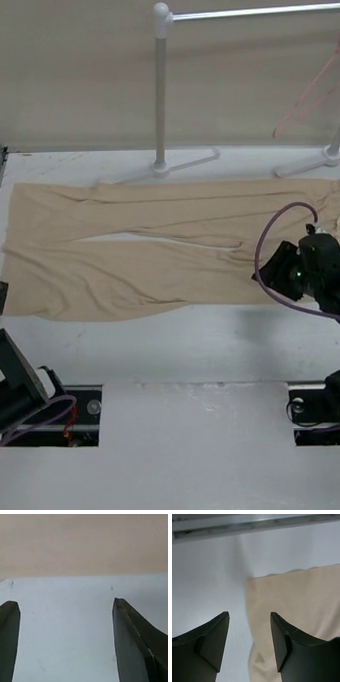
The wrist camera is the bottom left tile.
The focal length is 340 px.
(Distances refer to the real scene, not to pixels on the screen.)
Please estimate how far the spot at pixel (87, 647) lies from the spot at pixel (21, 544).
~10.7 cm
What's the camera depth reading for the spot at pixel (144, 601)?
~25.1 cm
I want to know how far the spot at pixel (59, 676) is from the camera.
~32.5 cm
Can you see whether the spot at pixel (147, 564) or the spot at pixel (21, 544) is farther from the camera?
The spot at pixel (21, 544)
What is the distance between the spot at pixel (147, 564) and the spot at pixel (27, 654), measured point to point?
~16.3 cm
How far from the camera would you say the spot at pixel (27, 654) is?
~34.1 cm
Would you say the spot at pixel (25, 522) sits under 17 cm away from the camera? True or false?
False
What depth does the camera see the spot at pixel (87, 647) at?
~29.6 cm
